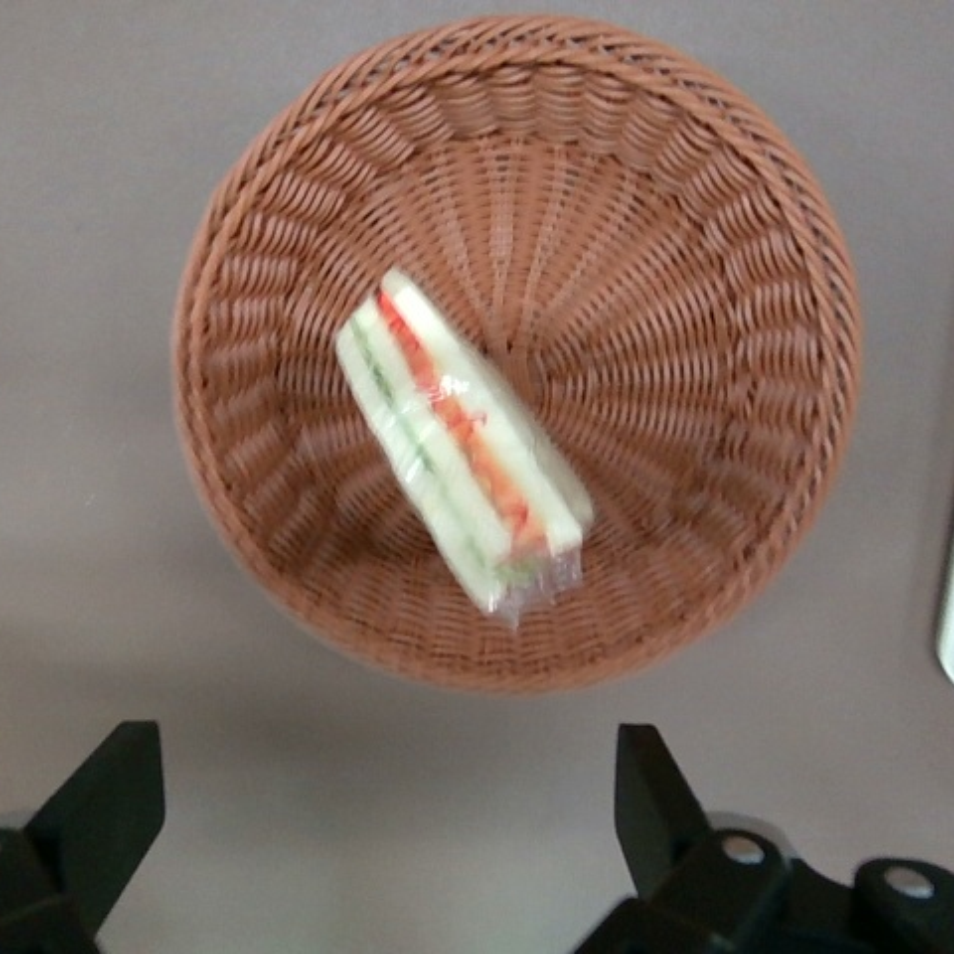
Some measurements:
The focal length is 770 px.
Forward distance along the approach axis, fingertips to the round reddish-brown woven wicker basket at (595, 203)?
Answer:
20.7 centimeters.
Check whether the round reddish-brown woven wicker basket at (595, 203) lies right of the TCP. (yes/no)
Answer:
Yes.
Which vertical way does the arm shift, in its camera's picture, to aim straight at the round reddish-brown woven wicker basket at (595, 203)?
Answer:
Up.
